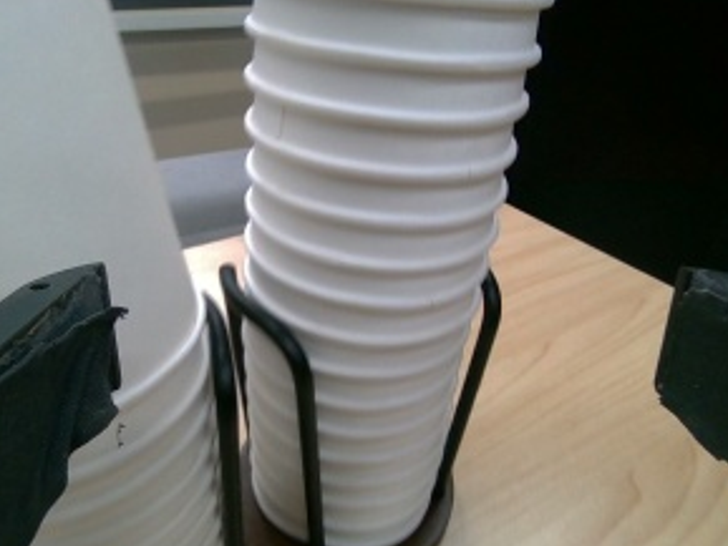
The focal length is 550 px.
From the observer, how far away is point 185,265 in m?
0.15

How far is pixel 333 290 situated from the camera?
6.54 inches

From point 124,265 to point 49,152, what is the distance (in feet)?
0.10

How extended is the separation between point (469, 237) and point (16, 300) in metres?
0.13

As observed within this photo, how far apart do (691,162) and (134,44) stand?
129.8cm

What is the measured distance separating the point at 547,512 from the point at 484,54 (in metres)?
0.23

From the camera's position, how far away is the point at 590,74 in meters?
1.15

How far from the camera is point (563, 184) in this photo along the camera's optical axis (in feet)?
4.24

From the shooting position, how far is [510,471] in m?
0.29

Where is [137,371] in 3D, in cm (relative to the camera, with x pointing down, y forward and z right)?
(2.4, 13.0, -5.5)

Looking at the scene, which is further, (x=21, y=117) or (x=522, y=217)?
(x=522, y=217)

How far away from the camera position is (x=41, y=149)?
10.1 centimetres

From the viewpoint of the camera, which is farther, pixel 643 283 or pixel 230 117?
pixel 230 117

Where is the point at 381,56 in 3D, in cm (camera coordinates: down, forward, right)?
(-5.2, 13.1, 0.4)

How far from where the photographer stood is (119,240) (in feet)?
0.39

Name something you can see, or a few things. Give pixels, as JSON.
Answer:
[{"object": "black wire holder", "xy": [301, 401]}]

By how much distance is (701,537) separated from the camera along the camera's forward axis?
266 millimetres

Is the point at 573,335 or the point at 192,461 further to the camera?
the point at 573,335
